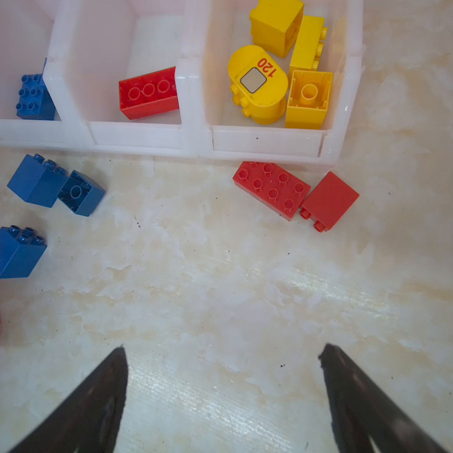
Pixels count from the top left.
**Question:** How far off is the blue brick @ (13, 253) from whoever took this picture? Roughly is fine.
**Answer:** about 10 in

**Question:** How much further along its pointing direction must the tool tip go to reach the level of the yellow brick @ (275, 17)? Roughly is fine.
**Answer:** about 9 in

**Question:** Could you tell me how far to the left or right the red block @ (275, 187) is from the fingers? Roughly is fine.
**Answer:** right 2 in

**Question:** Estimate the camera's range to the red block @ (275, 187). Roughly is fine.
**Answer:** about 9 in

